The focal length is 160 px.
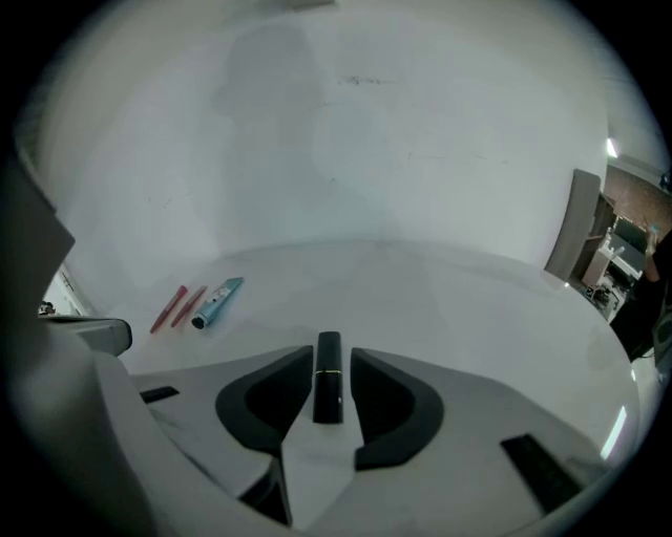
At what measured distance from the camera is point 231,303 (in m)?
0.211

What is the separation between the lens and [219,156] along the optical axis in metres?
0.237

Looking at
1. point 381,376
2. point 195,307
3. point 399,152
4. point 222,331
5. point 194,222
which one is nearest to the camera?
point 381,376

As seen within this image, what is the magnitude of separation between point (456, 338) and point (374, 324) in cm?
9.0

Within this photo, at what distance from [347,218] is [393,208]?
97 millimetres

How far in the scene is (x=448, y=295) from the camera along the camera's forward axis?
0.180 metres

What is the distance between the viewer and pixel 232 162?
0.813 feet

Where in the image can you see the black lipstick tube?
(327,393)

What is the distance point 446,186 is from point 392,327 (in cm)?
30.4

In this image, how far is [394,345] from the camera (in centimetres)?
14.2

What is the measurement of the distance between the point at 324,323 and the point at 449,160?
1.233ft

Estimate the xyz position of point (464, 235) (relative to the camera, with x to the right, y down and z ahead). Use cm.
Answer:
(30.3, -7.3, 30.8)

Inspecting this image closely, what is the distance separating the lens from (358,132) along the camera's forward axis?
229 mm

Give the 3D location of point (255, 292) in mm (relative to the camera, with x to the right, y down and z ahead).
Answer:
(-124, 40, 229)

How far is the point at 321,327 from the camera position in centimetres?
16.9

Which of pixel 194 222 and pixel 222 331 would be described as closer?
pixel 222 331

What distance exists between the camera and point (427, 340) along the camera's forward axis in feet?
0.456

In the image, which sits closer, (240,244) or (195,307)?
(195,307)
